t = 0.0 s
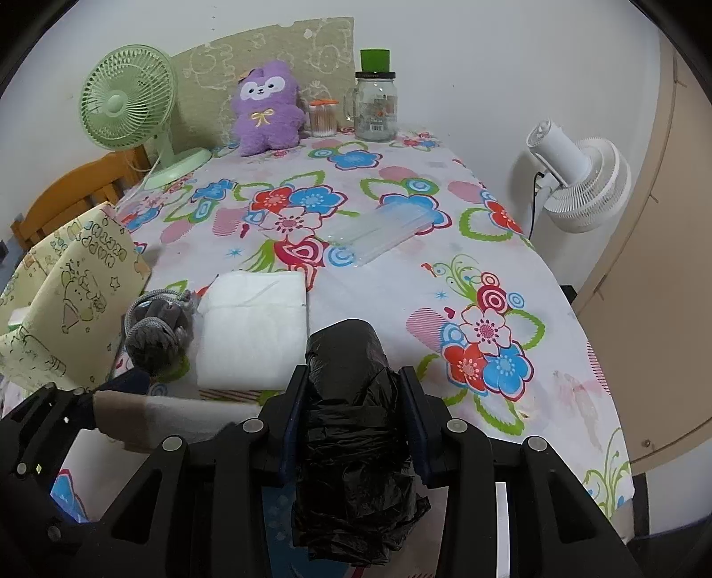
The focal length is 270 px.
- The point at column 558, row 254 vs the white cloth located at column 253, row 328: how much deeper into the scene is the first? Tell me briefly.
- Just about 27.5 inches.
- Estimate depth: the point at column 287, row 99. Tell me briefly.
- Close to 15.7 inches.
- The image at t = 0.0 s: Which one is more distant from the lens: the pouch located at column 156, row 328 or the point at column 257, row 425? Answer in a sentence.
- The pouch located at column 156, row 328 is the more distant one.
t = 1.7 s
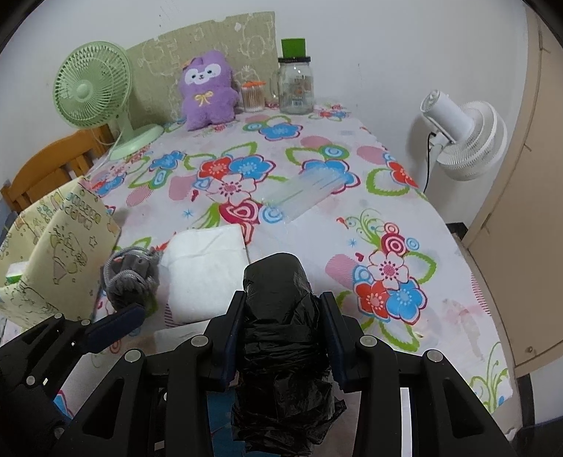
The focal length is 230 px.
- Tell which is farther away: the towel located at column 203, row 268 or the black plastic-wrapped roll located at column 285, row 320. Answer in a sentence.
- The towel is the farther one.
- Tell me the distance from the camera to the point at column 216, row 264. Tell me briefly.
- Approximately 7.1 inches.
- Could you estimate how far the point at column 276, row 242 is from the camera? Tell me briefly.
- Approximately 8.5 inches.
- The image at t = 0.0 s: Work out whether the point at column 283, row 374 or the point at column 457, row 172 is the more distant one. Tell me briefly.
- The point at column 457, row 172, I'd say.
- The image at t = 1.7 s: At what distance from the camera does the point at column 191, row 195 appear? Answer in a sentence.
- It's 11.2 inches away.
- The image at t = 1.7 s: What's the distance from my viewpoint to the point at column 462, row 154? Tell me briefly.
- Close to 17.8 inches.
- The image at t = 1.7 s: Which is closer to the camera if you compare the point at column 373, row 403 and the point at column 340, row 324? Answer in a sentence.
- The point at column 373, row 403 is nearer.
